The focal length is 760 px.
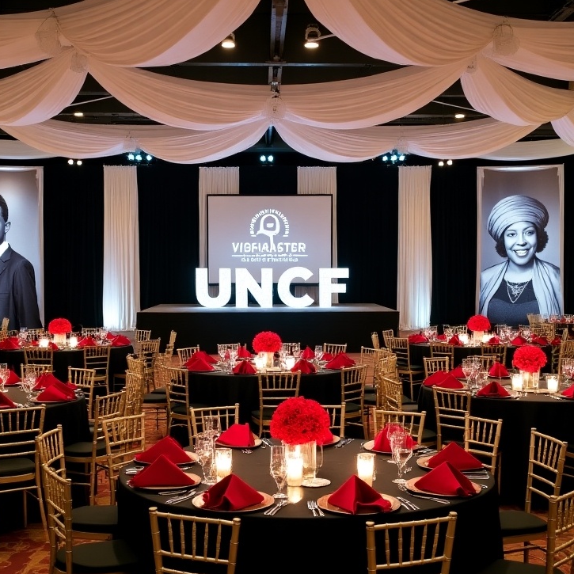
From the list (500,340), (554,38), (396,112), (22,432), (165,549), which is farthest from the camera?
(500,340)

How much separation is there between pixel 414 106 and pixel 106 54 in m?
3.51

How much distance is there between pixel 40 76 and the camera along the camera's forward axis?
721cm

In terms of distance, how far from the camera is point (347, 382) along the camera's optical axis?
8.08m

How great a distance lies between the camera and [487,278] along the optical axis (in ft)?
58.1

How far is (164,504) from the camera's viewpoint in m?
3.29

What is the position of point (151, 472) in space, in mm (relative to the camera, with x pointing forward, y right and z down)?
(3560, -643, 880)

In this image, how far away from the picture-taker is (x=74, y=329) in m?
16.9

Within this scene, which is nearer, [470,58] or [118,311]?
[470,58]

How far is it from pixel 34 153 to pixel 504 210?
34.0ft

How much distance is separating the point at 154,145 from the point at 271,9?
10.7 feet

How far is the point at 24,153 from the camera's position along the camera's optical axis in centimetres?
1477

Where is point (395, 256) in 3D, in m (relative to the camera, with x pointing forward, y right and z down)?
(17.98, 2.55, -0.70)

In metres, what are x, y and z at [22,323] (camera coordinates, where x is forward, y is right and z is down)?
(17.13, -6.02, 0.83)

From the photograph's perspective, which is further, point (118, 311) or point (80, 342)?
point (118, 311)

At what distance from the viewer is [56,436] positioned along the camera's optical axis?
14.5ft

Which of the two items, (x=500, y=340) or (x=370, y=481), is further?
(x=500, y=340)

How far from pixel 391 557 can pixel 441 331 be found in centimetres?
1370

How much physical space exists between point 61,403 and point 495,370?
13.1 feet

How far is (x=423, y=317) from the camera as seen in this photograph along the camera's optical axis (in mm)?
17702

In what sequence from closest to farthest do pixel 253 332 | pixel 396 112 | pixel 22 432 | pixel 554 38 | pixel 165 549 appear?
pixel 165 549
pixel 22 432
pixel 554 38
pixel 396 112
pixel 253 332

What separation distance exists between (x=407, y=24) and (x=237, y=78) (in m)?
5.27

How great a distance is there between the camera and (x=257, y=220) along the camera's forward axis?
17.2m
